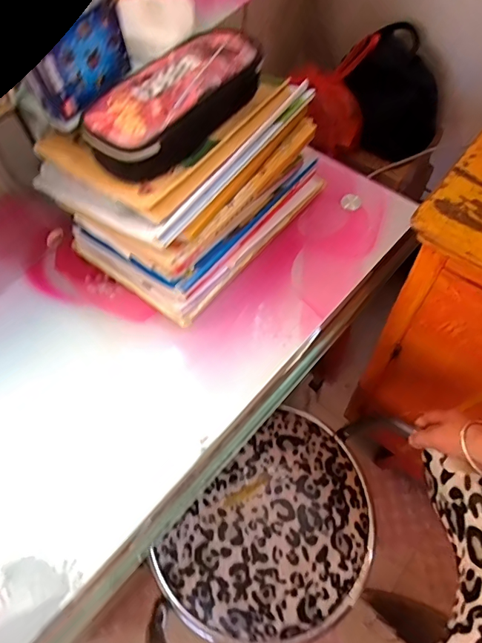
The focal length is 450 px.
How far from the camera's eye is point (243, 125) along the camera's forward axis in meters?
0.527

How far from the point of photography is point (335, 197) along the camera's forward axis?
696 millimetres

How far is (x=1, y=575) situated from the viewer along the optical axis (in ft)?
1.503

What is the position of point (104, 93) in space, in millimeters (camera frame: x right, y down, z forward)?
(-145, -243, 482)

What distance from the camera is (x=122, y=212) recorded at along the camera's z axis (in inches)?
19.77

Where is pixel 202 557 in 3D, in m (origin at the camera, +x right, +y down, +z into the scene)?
(-0.062, 0.372, 0.713)

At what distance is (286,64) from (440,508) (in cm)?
92.6

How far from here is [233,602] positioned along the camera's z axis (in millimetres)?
686

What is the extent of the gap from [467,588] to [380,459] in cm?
73.2

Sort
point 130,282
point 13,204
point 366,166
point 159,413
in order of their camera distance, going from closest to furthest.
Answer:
point 159,413
point 130,282
point 13,204
point 366,166

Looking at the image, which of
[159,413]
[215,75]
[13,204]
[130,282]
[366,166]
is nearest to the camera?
[215,75]

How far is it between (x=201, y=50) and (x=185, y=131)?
10.2cm

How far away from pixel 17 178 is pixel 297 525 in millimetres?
718

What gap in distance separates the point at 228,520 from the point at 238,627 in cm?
15.0

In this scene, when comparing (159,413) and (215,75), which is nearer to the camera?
(215,75)

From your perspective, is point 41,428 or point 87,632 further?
point 87,632

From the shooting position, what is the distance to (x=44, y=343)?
1.997ft

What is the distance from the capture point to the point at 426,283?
0.569 meters

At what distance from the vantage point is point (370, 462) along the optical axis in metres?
1.207

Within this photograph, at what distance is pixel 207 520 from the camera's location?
0.736 meters

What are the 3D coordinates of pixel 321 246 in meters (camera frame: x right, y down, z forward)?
(0.116, -0.108, 0.649)

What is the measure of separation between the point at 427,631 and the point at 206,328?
879mm

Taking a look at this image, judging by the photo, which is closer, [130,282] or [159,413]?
[159,413]
